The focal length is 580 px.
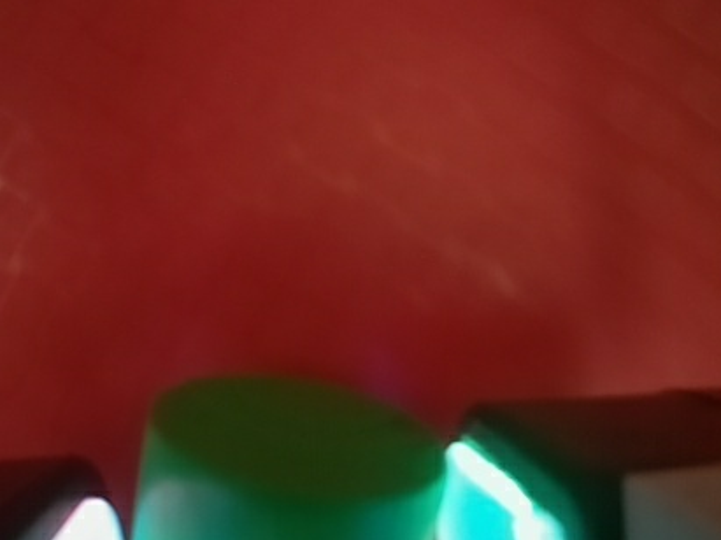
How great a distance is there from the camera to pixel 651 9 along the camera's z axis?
0.088 meters

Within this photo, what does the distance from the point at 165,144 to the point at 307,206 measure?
23 mm

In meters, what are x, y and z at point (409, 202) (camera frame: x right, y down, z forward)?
(0.007, -0.010, 0.087)

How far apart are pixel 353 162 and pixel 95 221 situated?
0.130ft

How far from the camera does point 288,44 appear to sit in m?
0.084

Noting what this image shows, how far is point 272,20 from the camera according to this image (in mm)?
84

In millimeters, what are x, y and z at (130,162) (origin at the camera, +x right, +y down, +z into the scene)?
(-34, -16, 83)

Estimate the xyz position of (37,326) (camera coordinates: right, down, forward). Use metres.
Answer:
(-0.049, 0.009, 0.082)

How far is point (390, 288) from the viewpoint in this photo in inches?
3.43

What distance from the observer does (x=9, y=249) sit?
0.082 meters

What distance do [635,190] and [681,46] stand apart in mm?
22

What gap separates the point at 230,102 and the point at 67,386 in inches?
1.97

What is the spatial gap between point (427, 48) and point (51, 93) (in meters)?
0.056

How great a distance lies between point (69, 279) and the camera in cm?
8.3

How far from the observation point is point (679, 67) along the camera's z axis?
0.291 ft

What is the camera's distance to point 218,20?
84mm

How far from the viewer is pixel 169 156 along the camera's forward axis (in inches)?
3.29
